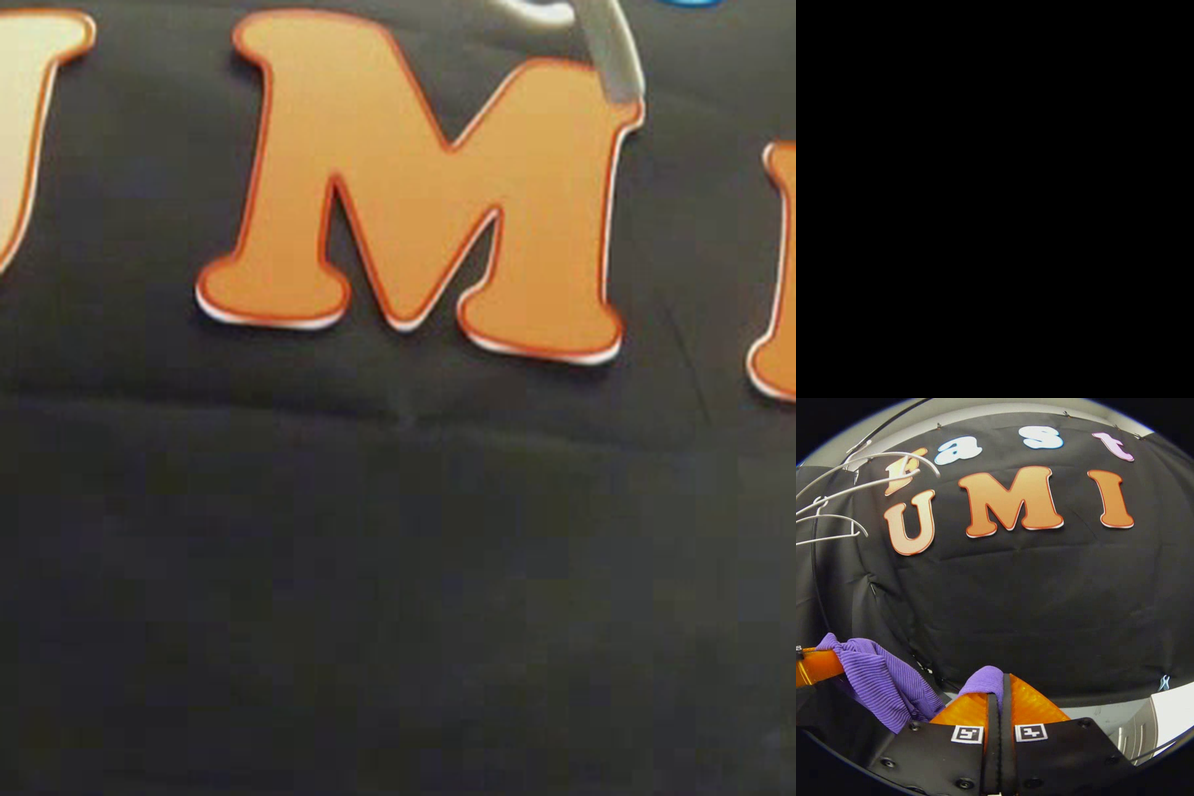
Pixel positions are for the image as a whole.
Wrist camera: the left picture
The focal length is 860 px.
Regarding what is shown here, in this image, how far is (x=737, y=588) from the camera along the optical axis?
75.5 centimetres

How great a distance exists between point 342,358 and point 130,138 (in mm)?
270

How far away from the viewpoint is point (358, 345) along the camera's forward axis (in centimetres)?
69.1

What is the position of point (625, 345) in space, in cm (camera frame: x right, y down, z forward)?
(19.9, -5.8, 73.0)

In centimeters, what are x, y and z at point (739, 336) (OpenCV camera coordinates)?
(31.6, -7.6, 74.5)

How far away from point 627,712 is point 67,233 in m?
0.706

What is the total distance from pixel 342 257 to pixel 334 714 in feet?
1.476

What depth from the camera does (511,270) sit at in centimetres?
71.0

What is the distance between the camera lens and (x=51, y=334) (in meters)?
0.638

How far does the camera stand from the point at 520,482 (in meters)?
0.722

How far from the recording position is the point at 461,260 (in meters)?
0.704

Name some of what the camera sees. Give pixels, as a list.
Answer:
- larger hanger [606, 46]

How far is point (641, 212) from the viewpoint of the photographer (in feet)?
2.385

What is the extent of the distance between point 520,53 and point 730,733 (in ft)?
2.526

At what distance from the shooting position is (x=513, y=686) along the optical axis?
72.9cm
